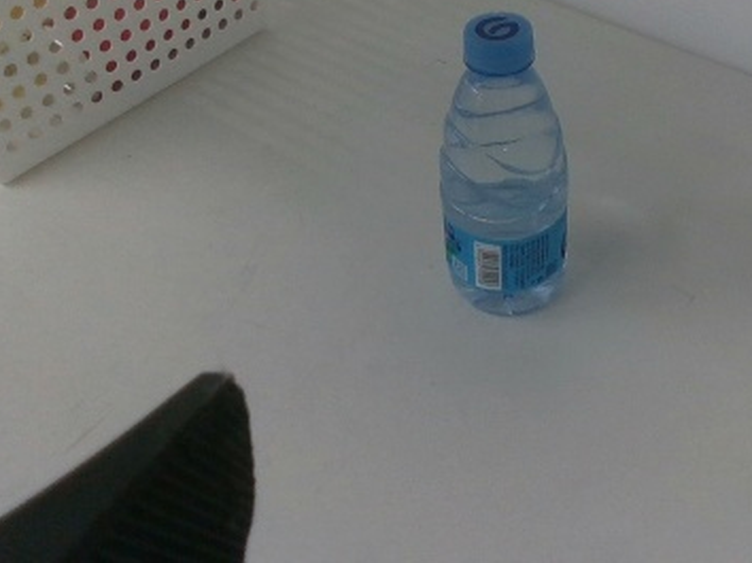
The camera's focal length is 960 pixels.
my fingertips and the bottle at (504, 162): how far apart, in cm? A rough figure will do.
~33cm
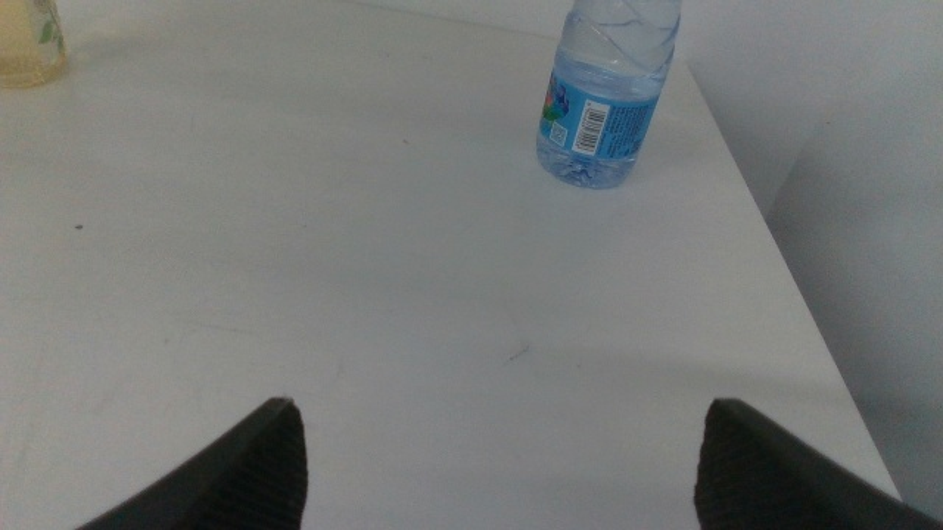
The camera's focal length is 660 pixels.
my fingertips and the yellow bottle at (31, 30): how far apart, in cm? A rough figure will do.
~41cm
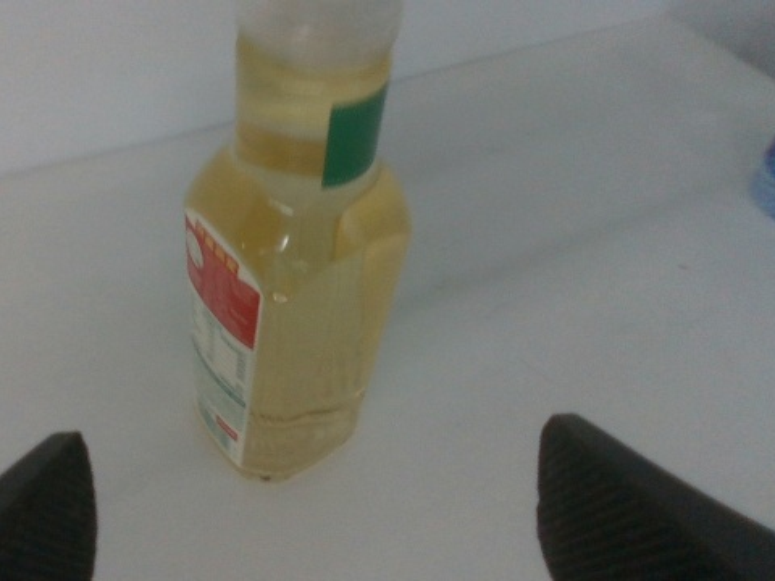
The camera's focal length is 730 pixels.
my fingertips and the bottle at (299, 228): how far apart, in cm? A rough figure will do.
~10cm
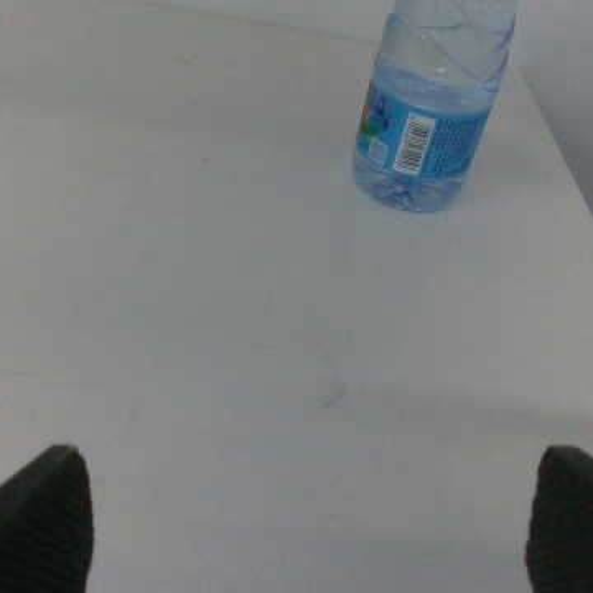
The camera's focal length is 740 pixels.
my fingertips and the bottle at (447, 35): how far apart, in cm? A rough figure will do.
~31cm
